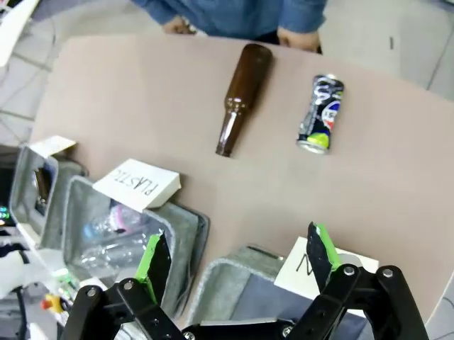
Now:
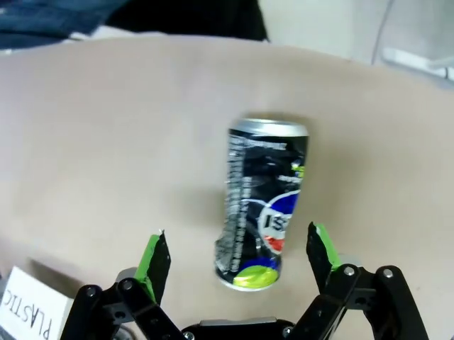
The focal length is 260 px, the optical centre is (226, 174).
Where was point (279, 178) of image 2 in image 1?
[332, 95]
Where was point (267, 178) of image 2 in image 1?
[327, 94]
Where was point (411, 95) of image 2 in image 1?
[396, 84]
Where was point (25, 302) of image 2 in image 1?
[133, 175]
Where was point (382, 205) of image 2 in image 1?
[382, 133]
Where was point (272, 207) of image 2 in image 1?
[328, 108]
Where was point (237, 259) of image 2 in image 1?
[310, 131]
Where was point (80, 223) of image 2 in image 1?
[209, 130]
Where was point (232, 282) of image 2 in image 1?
[306, 140]
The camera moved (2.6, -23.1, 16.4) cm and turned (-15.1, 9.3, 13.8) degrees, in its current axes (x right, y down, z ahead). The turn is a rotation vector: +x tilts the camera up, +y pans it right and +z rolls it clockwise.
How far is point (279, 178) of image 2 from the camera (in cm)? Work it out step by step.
Same point in image 1: (332, 95)
Lens distortion: too large to triangulate
Depth: about 15.2 cm
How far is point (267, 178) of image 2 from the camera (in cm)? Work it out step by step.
Same point in image 1: (327, 94)
Lens distortion: too large to triangulate
Depth: about 15.3 cm
